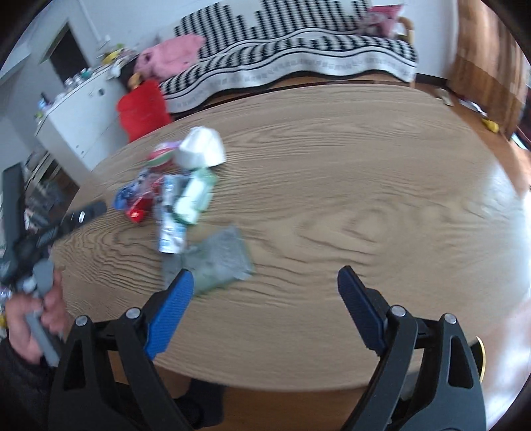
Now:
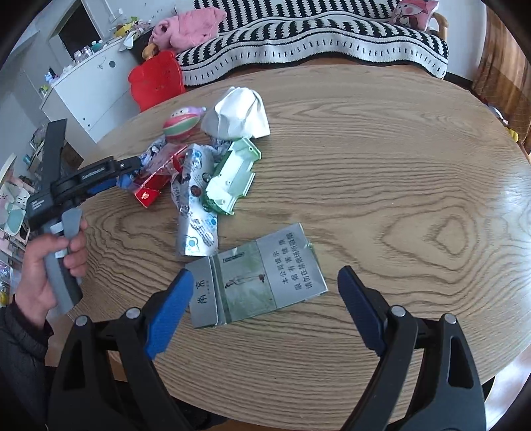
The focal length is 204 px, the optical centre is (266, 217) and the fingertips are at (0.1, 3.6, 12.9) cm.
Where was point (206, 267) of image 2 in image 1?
[176, 260]
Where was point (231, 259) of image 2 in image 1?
[192, 254]
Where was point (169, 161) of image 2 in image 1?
[152, 188]
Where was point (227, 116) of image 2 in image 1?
[189, 152]
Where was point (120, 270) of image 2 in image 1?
[117, 272]
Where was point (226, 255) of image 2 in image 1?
[189, 252]
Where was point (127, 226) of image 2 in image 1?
[122, 239]
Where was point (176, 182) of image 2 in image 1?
[157, 203]
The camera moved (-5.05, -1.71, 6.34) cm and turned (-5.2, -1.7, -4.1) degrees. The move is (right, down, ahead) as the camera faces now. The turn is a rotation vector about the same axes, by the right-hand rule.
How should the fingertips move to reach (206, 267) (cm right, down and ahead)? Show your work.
In image 1: (176, 260)
Lens distortion: too large to triangulate
Depth by eye ≈ 15.3 cm
Right of the camera ≈ -4.8 cm
Down from the camera ≈ 4.0 cm
Offset = (right, down, depth) - fingertips = (-4.8, 4.0, 15.3) - (0.1, 3.6, 12.9) = (-4.9, 0.4, 2.4) cm
Is that point where the fingertips would close? no
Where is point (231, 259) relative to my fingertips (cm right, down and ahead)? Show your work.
In image 1: (192, 254)
Lens distortion: too large to triangulate
Depth by eye ≈ 15.2 cm
Right of the camera = (x - centre x) · depth / focal length = (231 - 266) · 15.2 / 204 = -2.6 cm
Down from the camera = (y - centre y) · depth / focal length = (259 - 217) · 15.2 / 204 = 3.1 cm
Offset = (right, down, depth) - fingertips = (-2.6, 3.1, 15.2) - (0.1, 3.6, 12.9) = (-2.7, -0.5, 2.3) cm
Is that point where the fingertips would close? no
